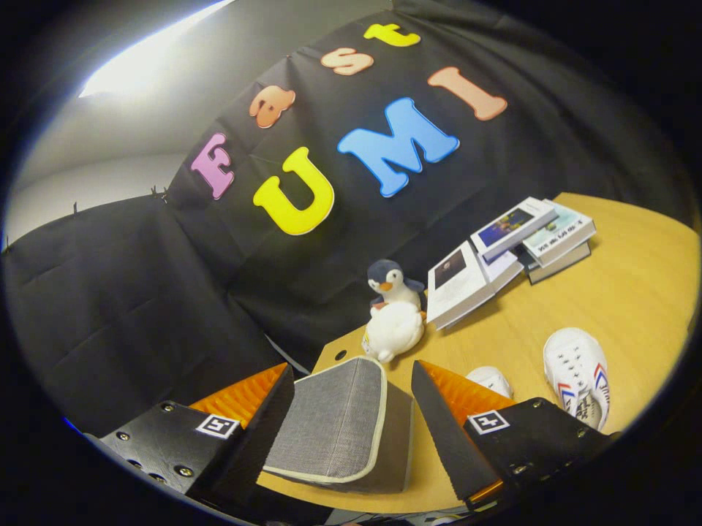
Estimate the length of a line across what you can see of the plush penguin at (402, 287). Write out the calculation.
Physical size ≈ 15.5 cm
Edges: (368, 284), (423, 290)
Size in pixels = sqrt((423 - 368)^2 + (290 - 284)^2) = 55 px
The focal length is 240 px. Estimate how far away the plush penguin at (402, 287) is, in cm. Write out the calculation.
Distance = focal length * physical size / size in pixels = 240 * 15.5 / 55 = 67.6 cm
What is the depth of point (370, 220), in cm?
85.0
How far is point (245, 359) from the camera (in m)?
0.94
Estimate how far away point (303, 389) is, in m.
0.40
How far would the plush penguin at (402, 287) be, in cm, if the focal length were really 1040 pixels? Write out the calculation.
Distance = focal length * physical size / size in pixels = 1040 * 15.5 / 55 = 293.1 cm
